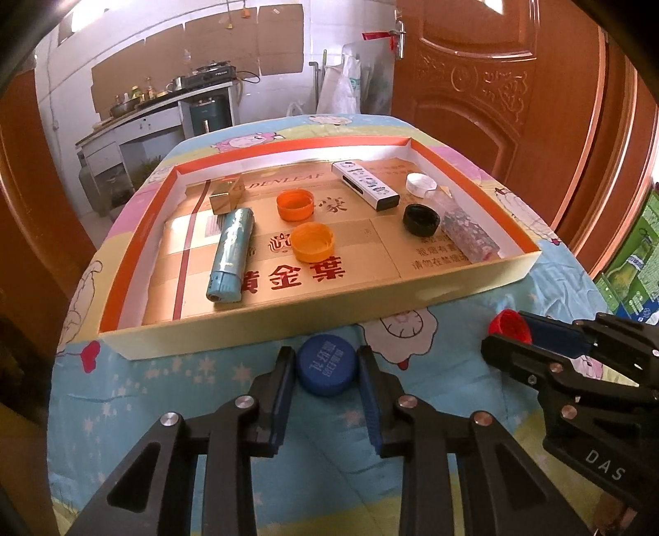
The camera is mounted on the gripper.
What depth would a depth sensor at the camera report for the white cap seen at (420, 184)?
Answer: 21.7 cm, roughly.
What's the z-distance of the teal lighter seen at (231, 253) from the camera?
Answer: I'd estimate 15.7 cm.
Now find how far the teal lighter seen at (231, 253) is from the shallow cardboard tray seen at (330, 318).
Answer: They're about 8.0 cm apart.
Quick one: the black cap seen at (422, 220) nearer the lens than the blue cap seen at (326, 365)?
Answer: No.
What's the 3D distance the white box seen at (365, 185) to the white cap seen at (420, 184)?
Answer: Just about 5.8 cm.
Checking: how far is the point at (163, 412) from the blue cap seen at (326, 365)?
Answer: 9.4 cm or so.
